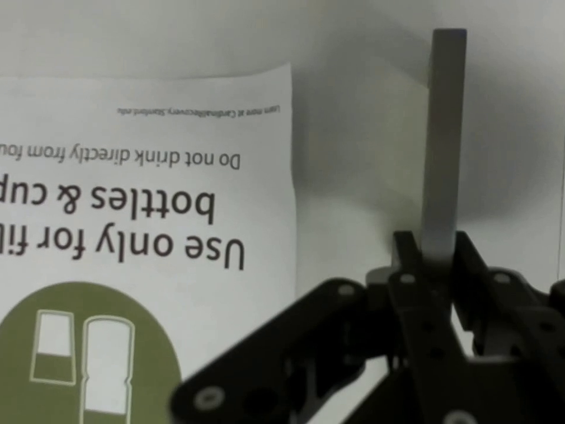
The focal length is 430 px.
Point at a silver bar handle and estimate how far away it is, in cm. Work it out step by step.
Location: (443, 152)
Edge pixels: (426, 144), (461, 146)
Size in the image = √((461 − 426)² + (146 − 144)²) = 35 px
True size ≈ 1.2 cm
Depth = focal length × true size ÷ size in the image = 430 × 1.2 ÷ 35 = 14.7 cm
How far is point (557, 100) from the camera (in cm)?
19.9
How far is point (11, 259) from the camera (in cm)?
20.9
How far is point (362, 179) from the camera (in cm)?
20.1
